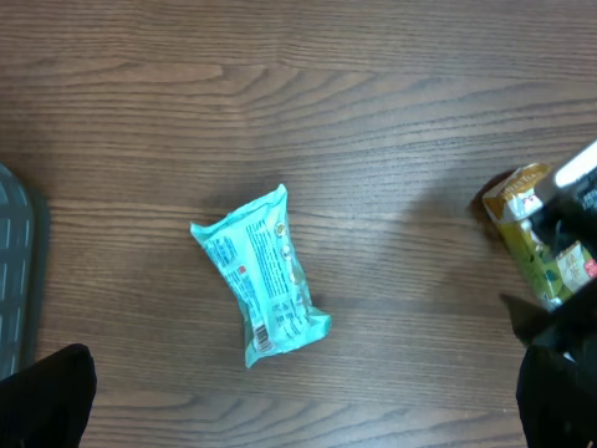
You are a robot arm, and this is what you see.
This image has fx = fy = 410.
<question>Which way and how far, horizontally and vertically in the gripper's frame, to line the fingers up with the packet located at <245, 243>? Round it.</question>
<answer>Move 4 centimetres to the left and 8 centimetres down.</answer>
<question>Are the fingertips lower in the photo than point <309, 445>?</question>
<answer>No.</answer>
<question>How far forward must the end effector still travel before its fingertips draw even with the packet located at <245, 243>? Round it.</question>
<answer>Approx. 21 centimetres.</answer>
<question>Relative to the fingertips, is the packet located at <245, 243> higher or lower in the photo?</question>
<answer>The packet located at <245, 243> is higher in the photo.</answer>
